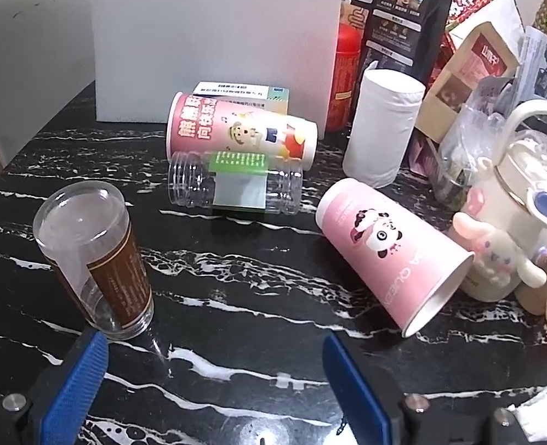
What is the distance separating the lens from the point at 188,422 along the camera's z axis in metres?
0.206

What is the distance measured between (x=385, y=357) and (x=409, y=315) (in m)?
0.053

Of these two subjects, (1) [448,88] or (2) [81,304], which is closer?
(2) [81,304]

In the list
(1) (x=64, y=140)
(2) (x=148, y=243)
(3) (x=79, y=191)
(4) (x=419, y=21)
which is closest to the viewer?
(3) (x=79, y=191)

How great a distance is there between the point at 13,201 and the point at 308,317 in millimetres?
384

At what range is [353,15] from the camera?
0.438 m

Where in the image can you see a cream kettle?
[528, 190]

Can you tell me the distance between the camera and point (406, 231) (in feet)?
0.839

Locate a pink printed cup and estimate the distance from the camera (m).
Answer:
(238, 131), 0.359 m

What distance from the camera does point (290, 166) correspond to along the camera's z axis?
1.074ft

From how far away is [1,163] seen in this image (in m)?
0.817

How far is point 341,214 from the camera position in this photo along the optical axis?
0.294m

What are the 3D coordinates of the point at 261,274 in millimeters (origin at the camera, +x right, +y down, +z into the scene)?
(-11, 47, 307)

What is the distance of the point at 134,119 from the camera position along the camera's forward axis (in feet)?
1.565

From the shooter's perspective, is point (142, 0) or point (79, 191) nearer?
point (79, 191)

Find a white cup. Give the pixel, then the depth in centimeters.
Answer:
(382, 126), 35.5 centimeters

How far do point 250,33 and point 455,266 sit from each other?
35.2 centimetres

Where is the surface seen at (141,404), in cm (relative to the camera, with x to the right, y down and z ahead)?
(-9.3, 13.6, 20.9)

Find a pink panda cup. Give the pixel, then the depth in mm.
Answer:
(392,254), 251 mm

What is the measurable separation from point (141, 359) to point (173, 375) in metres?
0.029

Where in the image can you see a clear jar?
(233, 187)

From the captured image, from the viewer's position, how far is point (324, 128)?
46.3cm
